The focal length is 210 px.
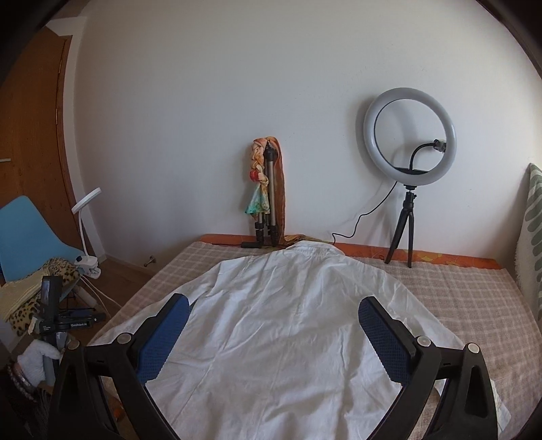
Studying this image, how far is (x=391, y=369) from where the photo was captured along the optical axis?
0.07 metres

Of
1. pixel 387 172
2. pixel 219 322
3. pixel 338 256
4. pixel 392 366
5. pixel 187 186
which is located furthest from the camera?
pixel 187 186

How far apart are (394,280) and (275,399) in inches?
14.95

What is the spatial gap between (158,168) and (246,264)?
537mm

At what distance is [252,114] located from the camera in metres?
0.52

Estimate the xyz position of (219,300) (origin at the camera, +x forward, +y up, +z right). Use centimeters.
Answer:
(42.1, -14.0, -11.6)

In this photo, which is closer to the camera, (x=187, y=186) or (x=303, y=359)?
(x=303, y=359)

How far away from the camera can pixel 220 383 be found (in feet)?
0.85

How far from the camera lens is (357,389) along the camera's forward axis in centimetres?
22.6

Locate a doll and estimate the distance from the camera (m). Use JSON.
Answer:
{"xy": [263, 190], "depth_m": 0.552}

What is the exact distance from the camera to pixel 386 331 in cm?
7.5

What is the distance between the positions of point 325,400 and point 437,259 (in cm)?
53.2

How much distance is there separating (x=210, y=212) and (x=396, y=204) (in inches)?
24.10

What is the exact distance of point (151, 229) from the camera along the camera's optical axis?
88.9cm

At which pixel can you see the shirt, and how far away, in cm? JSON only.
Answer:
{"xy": [288, 325], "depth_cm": 36.2}

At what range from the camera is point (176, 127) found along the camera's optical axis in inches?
23.61

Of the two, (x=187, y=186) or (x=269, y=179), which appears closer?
(x=269, y=179)

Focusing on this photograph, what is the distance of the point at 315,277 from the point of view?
475 millimetres

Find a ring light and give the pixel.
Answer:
(410, 135)

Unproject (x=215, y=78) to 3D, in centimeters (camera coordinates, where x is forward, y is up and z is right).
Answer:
(48.5, 47.6, -17.7)
